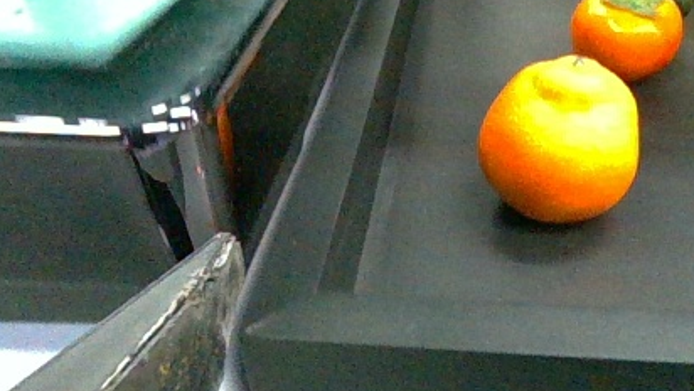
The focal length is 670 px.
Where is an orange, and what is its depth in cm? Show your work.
Position in the image: (558, 137)
Endpoints: (558, 58), (558, 223)
Size in the image = 223 - 58 = 165 px
True size ≈ 9.1 cm
Depth = focal length · true size / size in the image = 670 · 9.1 / 165 = 37.0 cm
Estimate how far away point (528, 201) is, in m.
0.359
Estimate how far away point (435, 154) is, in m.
0.442
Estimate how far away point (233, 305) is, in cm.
9.9
